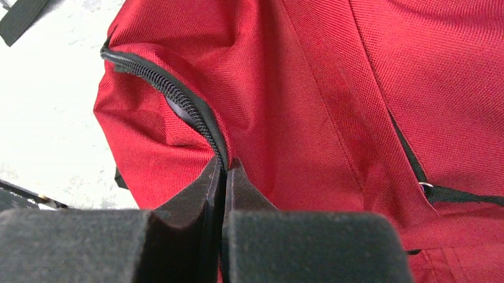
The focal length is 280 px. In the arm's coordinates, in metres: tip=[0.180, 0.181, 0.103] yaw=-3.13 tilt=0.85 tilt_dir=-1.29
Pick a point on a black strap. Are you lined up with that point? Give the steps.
Black strap: at (18, 19)
Going straight down, the gripper lands at: (263, 143)
Error right in the image ≈ -0.270 m
Error up in the image ≈ 0.129 m
Image right, in the arm's axes = (cos(yaw), sin(yaw)) = (cos(-3.13), sin(-3.13)) = (-1.000, -0.012)
Image up, in the arm's axes = (-sin(yaw), cos(yaw)) = (0.012, -1.000)
Move = error right · image right + error up · image up = -0.270 · (-1.000, -0.012) + 0.129 · (0.012, -1.000) = (0.272, -0.126) m
New position = tip + move = (0.180, 0.181) + (0.272, -0.126) = (0.452, 0.055) m
Distance to move = √(0.272² + (-0.126)²) = 0.300 m
Lined up (within 0.02 m)? 0.300 ≥ 0.02, so no
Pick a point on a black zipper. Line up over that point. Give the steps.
Black zipper: at (130, 64)
Going straight down, the gripper lands at: (263, 143)
Error right in the image ≈ -0.050 m
Error up in the image ≈ 0.053 m
Image right, in the arm's axes = (cos(yaw), sin(yaw)) = (cos(-3.13), sin(-3.13)) = (-1.000, -0.012)
Image up, in the arm's axes = (-sin(yaw), cos(yaw)) = (0.012, -1.000)
Move = error right · image right + error up · image up = -0.050 · (-1.000, -0.012) + 0.053 · (0.012, -1.000) = (0.051, -0.052) m
New position = tip + move = (0.180, 0.181) + (0.051, -0.052) = (0.231, 0.129) m
Distance to move = √(0.051² + (-0.052)²) = 0.073 m
Lined up to begin with (within 0.02 m)? 0.073 ≥ 0.02, so no
